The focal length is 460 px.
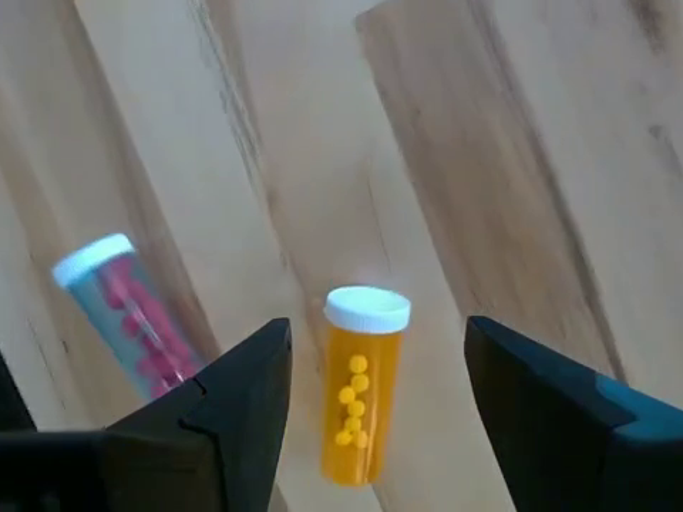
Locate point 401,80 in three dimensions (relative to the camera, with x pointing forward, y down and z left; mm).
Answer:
(150, -57, -20)

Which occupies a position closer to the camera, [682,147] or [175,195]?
[682,147]

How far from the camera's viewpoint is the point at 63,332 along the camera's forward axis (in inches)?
7.37

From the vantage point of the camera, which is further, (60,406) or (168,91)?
(60,406)

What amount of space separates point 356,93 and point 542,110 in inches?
2.35

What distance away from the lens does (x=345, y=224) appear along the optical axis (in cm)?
16.1

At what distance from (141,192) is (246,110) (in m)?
0.051

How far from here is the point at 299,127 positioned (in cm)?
15.8

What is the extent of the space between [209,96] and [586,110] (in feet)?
0.408

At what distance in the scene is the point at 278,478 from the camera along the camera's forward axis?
0.599 feet

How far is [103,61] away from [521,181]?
0.153 meters

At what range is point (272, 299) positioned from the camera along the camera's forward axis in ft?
0.558

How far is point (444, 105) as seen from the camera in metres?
0.149

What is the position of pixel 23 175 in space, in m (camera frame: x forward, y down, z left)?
(0.178, -0.031, 0.124)

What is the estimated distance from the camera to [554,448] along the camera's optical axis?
2.77 inches

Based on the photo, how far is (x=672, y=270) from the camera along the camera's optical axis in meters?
0.146

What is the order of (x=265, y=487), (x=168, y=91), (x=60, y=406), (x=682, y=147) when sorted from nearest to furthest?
(x=265, y=487) → (x=682, y=147) → (x=168, y=91) → (x=60, y=406)

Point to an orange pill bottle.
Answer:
[360, 383]
